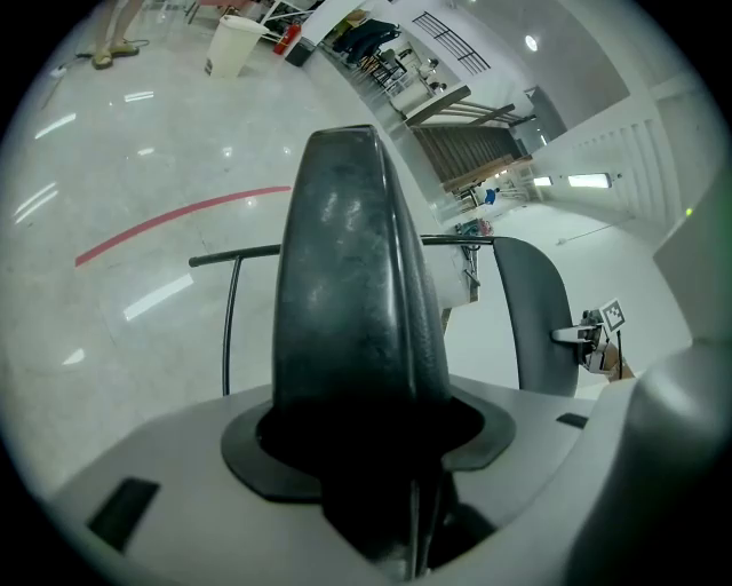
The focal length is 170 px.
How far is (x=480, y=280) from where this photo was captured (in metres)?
1.91

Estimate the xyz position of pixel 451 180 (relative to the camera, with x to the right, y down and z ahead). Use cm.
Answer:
(147.6, -197.7, 259.3)

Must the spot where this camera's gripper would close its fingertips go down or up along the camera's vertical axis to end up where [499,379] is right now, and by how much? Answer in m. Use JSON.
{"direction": "down", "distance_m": 0.472}

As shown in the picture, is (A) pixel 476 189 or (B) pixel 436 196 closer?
(B) pixel 436 196

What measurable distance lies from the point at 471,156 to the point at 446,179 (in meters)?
1.20

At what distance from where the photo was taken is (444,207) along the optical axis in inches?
81.80

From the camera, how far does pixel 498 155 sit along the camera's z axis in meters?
3.05

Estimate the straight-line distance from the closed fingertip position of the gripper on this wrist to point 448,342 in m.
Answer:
1.45

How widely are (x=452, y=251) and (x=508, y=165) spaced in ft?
7.03

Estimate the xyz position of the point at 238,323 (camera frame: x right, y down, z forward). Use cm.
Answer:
(-42.5, 10.5, 48.7)

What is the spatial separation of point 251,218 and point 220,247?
0.588 ft

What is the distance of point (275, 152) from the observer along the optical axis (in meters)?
0.71

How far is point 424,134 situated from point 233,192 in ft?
11.77

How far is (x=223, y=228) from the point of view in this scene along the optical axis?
0.50m

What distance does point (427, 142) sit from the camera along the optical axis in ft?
8.25

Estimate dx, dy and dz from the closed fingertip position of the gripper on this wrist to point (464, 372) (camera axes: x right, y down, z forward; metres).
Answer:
(0.640, 0.491, 0.898)

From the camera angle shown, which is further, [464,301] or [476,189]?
[476,189]

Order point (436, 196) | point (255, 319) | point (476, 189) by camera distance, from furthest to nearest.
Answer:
point (476, 189), point (436, 196), point (255, 319)

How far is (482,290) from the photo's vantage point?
1.73m

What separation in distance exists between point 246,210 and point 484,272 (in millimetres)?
2497

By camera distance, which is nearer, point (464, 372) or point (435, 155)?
point (464, 372)

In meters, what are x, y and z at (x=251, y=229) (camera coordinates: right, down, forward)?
(-0.454, -0.241, 0.577)

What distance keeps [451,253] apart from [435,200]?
26.45 inches

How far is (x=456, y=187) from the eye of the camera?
2.60 metres

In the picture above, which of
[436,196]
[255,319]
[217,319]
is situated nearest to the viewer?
[217,319]

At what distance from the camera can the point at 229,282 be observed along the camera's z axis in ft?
1.61

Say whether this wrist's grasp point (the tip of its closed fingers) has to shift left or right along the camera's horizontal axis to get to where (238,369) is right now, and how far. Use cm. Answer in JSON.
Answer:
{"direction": "left", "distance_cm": 42.2}
